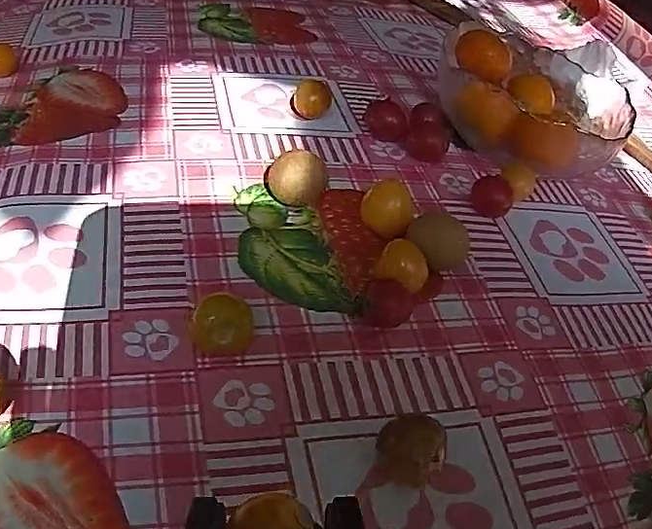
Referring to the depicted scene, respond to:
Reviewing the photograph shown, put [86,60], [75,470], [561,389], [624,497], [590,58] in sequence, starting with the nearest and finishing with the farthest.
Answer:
[75,470]
[624,497]
[561,389]
[86,60]
[590,58]

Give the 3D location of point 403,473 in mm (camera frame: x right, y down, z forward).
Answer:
(23, 60, 166)

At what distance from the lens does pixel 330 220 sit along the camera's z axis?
10.43 inches

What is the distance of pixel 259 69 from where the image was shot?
0.361 meters

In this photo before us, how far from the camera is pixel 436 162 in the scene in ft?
1.045

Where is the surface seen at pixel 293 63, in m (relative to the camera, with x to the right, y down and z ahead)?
(-0.019, -0.131, 0.376)

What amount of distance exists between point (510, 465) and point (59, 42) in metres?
0.363

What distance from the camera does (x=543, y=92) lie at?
357mm

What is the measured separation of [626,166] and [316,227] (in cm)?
25.2

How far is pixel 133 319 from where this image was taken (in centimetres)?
20.5

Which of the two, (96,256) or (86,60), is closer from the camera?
(96,256)

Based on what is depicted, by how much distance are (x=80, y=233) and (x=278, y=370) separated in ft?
0.334

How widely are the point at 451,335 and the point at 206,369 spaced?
9.5cm

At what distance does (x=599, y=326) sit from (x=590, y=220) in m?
0.084

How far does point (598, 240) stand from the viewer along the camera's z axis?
0.303 meters

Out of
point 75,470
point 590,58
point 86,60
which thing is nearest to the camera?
point 75,470

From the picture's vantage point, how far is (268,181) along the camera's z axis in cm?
25.9

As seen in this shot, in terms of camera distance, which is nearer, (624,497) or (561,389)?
(624,497)

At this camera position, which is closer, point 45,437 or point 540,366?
point 45,437

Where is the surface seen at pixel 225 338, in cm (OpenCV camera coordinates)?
(-3.3, 2.4, 19.2)

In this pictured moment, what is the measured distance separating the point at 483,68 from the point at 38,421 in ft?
0.982

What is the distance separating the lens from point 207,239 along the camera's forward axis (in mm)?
241

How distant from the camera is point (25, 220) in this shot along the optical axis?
0.752ft
